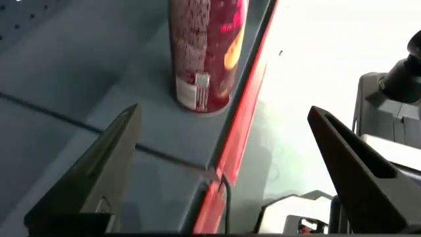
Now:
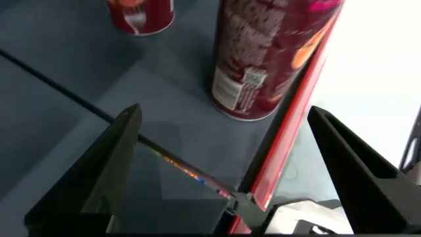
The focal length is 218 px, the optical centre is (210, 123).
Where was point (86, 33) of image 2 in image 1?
[67, 68]
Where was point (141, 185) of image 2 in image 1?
[131, 176]
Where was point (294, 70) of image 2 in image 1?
[229, 70]
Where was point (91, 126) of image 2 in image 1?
[84, 138]
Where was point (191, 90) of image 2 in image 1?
[161, 100]
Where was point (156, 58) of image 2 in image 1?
[130, 80]
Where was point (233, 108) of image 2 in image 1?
[195, 107]
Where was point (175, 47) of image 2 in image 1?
[144, 69]
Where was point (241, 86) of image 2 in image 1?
[195, 88]
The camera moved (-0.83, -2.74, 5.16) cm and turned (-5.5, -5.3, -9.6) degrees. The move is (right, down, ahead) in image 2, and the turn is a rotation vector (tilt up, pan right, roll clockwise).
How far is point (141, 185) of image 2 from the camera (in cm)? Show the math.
In image 1: (131, 176)
Lens distortion: small
Corrected for the turn = (131, 176) rotated by (5.5, 5.3, 9.6) degrees = (148, 142)
Parallax in y = 142 - 185 = -43 px
Pixels from centre = 142 - 123 = 19 px
Depth = (focal length * move down - pixels from centre * move ahead) / parallax = (218 * (-2.74) - 19 * 5.16) / (-43) = (-597.32 - 98.04) / (-43) = -695.36 / (-43) = 16.2 cm
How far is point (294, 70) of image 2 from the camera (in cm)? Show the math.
In image 1: (229, 70)
Lens distortion: small
Corrected for the turn = (229, 70) rotated by (5.5, 5.3, 9.6) degrees = (261, 52)
Parallax in x = 261 - 294 = -33 px
Pixels from centre = 261 - 210 = 51 px
Depth = (focal length * move right - pixels from centre * move ahead) / parallax = (218 * (-0.83) - 51 * 5.16) / (-33) = (-180.94 - 263.16) / (-33) = -444.1 / (-33) = 13.5 cm
